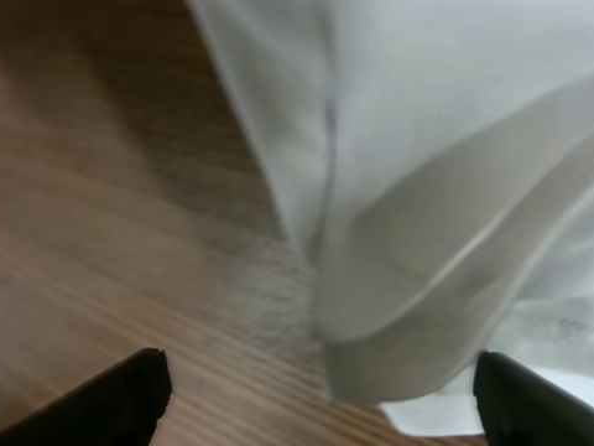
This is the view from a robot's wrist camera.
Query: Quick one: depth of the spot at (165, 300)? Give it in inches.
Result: 6.8 inches.
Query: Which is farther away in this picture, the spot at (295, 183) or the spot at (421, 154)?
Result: The spot at (295, 183).
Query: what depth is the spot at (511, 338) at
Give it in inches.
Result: 4.2 inches.
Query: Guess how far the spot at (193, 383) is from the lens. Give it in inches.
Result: 7.1 inches.
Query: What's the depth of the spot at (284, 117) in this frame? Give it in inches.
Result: 4.8 inches.
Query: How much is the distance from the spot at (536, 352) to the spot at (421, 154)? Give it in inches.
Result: 2.5 inches.
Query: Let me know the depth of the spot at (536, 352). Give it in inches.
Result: 4.2 inches.
